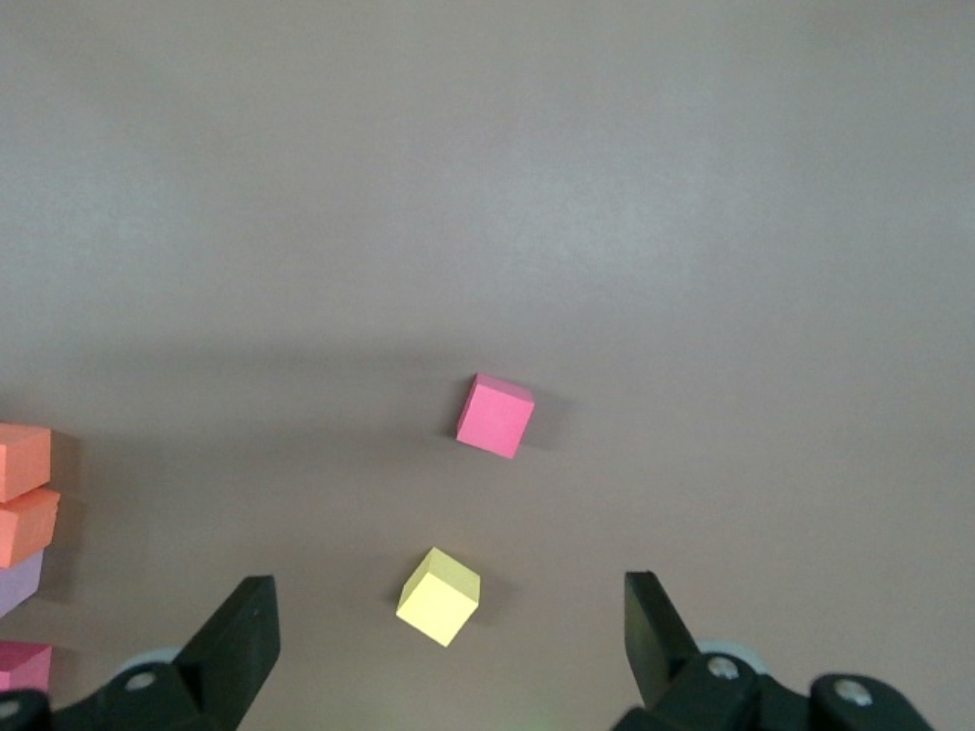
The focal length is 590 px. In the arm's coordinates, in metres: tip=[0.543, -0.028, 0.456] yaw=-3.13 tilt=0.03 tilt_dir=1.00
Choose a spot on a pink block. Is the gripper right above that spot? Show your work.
Pink block: at (498, 407)
Going straight down, the gripper lands at: (484, 361)
Offset right in the image ≈ 0.015 m
Offset up in the image ≈ -0.036 m
Image right, in the arm's axes = (cos(yaw), sin(yaw)) = (cos(-3.13), sin(-3.13)) = (-1.000, -0.012)
Image up, in the arm's axes = (-sin(yaw), cos(yaw)) = (0.012, -1.000)
Move = offset right · image right + offset up · image up = 0.015 · (-1.000, -0.012) + (-0.036) · (0.012, -1.000) = (-0.015, 0.036) m
Goal = tip + move = (0.543, -0.028) + (-0.015, 0.036) = (0.528, 0.008) m
Distance to move = √((-0.015)² + 0.036²) = 0.039 m
Lined up (within 0.02 m)? 0.039 ≥ 0.02, so no
